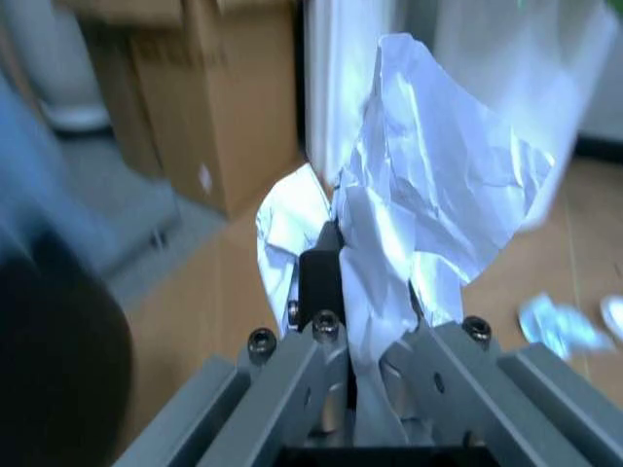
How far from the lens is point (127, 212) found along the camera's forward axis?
71.4 centimetres

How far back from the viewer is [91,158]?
45.31 inches

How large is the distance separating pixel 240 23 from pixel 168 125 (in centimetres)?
28.2

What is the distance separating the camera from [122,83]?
2.901 ft

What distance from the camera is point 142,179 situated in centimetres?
102.7

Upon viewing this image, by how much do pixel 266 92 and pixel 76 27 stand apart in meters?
0.739

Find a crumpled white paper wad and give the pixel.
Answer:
[439,174]

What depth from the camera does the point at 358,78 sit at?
0.854 m

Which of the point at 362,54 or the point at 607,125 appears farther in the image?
the point at 607,125

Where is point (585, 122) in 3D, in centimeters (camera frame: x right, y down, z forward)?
(92.2, -28.1, 103.3)

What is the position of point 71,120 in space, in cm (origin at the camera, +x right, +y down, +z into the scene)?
(-90.8, -32.8, 118.7)

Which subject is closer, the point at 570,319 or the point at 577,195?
the point at 570,319

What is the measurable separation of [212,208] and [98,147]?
26.53 inches

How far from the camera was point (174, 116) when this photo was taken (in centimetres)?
80.8

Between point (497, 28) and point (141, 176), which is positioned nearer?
point (497, 28)

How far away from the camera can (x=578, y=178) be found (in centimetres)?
95.9

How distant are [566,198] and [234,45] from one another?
0.959 meters

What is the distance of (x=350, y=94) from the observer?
867mm
